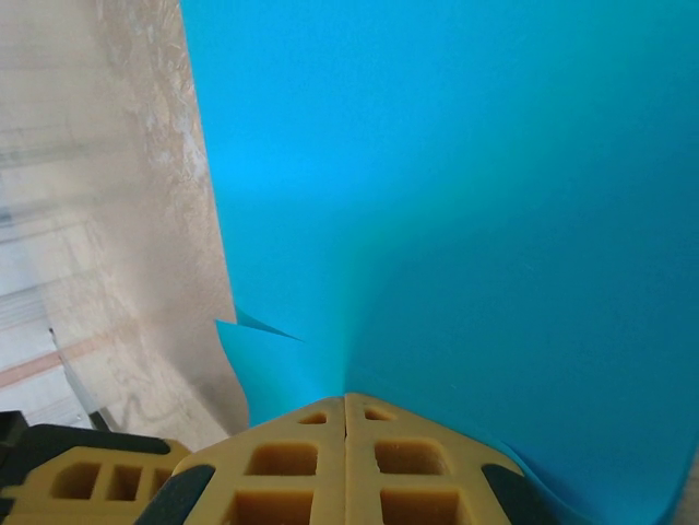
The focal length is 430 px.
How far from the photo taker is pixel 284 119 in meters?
0.080

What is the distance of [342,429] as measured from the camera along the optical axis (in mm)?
75

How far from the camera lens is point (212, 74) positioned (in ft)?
0.306

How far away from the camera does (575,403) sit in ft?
0.181

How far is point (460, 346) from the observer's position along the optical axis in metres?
0.066

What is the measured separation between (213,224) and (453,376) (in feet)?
0.251

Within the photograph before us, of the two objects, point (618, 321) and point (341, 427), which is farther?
point (341, 427)

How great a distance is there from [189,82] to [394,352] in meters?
0.079

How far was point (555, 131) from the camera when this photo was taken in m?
0.047

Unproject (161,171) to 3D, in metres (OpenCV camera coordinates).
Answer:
(-0.057, -0.027, 0.132)

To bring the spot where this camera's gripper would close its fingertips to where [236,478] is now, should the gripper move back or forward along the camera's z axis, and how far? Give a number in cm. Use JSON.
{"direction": "back", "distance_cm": 3.3}

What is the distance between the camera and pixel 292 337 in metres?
0.103

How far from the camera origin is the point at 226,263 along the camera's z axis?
0.116 metres

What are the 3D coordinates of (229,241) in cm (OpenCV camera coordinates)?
(-3.0, -0.5, 11.1)

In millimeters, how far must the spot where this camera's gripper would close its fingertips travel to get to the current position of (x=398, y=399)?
17

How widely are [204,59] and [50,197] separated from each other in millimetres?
253

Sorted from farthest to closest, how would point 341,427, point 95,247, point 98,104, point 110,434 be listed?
point 95,247 → point 98,104 → point 110,434 → point 341,427

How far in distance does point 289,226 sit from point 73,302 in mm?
351

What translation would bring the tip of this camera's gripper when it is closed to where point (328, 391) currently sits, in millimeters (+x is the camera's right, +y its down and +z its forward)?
(-5, -4, 5)

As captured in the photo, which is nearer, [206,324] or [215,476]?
[215,476]

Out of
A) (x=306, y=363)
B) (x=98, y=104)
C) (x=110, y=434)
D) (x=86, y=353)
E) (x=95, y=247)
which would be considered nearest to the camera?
(x=306, y=363)

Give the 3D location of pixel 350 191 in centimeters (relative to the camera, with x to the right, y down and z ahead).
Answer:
(0.1, -1.2, 7.4)

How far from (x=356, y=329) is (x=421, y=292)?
20 millimetres

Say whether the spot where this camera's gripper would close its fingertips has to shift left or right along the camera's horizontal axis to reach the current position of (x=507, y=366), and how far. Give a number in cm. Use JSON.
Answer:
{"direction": "right", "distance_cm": 2.2}

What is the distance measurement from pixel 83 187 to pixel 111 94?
0.087m

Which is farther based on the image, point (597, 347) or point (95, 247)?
point (95, 247)

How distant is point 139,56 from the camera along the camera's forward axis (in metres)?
0.118
